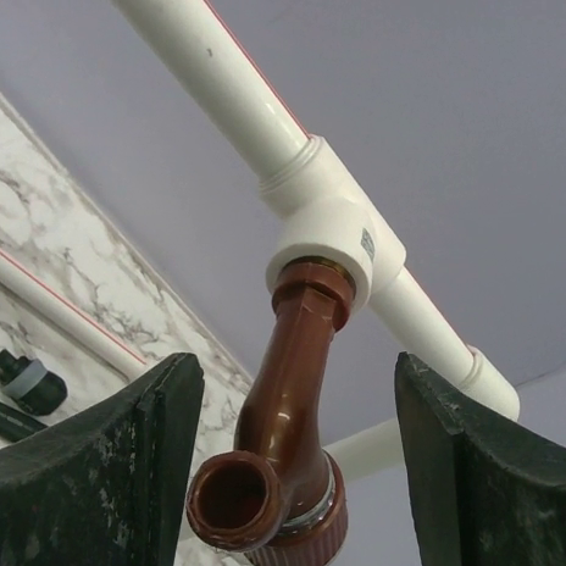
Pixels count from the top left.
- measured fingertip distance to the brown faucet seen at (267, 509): 4.8 centimeters
